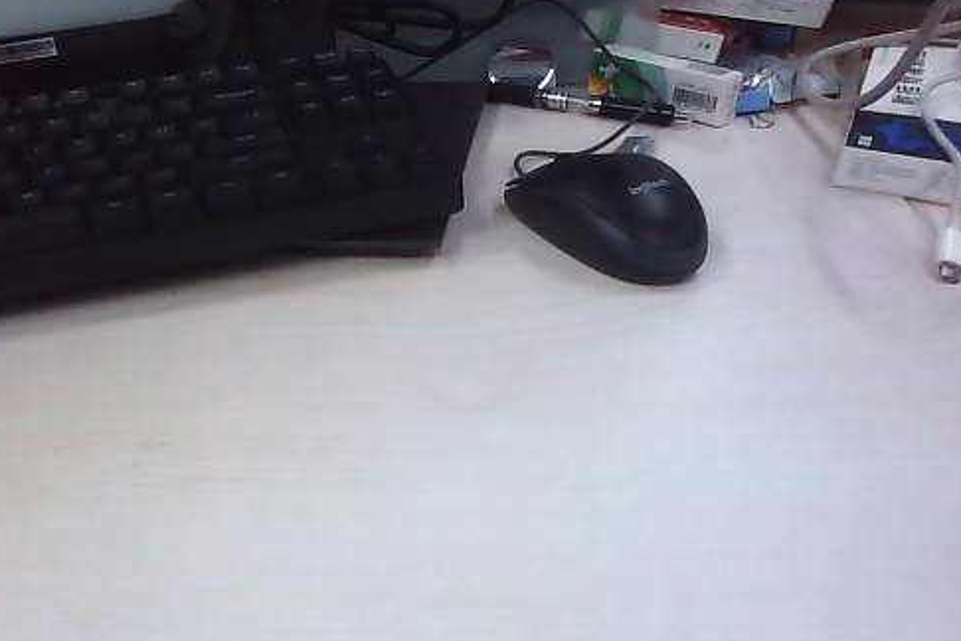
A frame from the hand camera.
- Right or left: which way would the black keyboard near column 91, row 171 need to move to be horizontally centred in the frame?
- right
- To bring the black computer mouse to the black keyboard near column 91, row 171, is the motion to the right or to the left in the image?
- left
